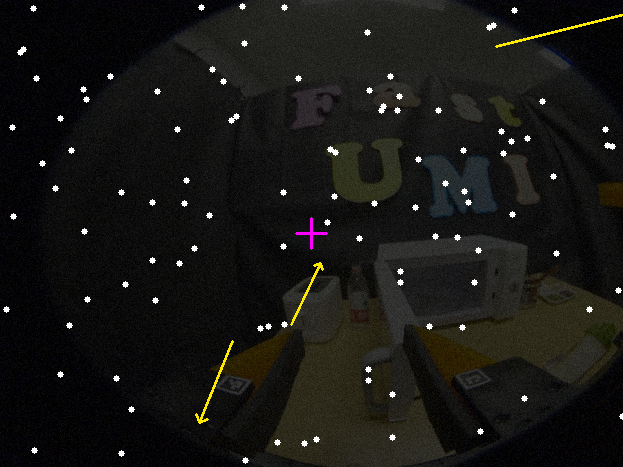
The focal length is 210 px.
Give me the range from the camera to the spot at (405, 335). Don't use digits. thirteen centimetres
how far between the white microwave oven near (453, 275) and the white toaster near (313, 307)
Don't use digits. fifty-two centimetres
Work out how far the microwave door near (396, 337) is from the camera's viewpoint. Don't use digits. sixteen centimetres
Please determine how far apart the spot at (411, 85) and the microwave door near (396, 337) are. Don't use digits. one hundred thirty-three centimetres
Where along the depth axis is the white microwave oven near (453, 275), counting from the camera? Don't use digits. sixty-one centimetres
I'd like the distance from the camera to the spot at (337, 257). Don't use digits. eighty-seven centimetres
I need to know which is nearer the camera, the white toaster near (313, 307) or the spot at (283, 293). the white toaster near (313, 307)
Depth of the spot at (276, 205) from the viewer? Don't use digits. ninety-four centimetres
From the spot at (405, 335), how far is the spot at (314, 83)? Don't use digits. one hundred forty-three centimetres
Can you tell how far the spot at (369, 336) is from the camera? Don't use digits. fifty-five centimetres
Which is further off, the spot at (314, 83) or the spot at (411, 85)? the spot at (314, 83)
